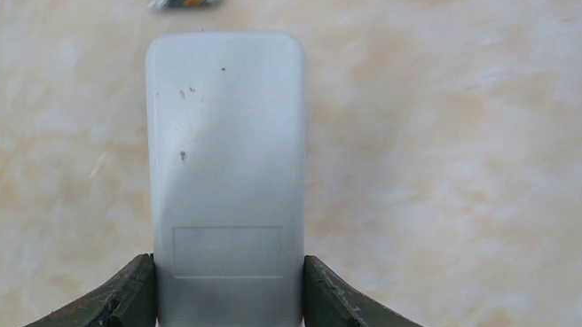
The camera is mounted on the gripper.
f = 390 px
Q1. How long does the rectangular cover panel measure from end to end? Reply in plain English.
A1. I'd say 0.036 m.

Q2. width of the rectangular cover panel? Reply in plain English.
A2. I'd say 0.017 m.

